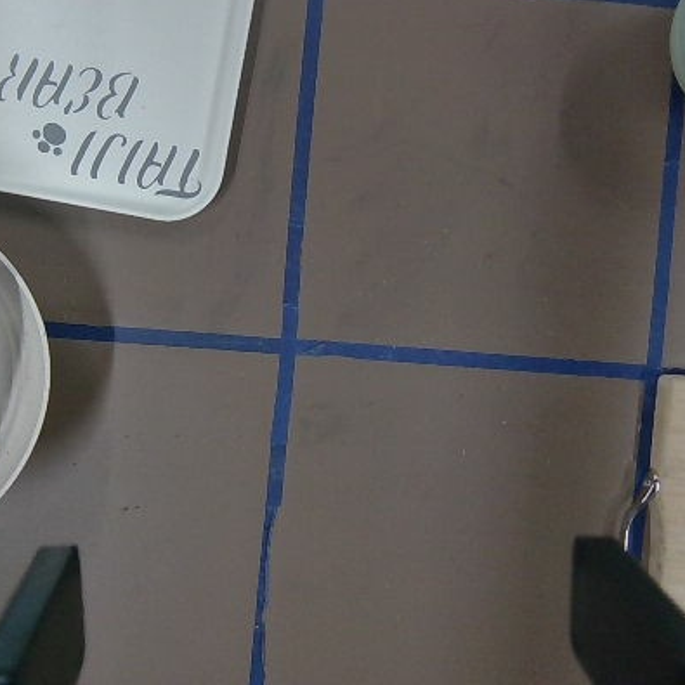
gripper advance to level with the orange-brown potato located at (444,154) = Can't see any orange-brown potato
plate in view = True
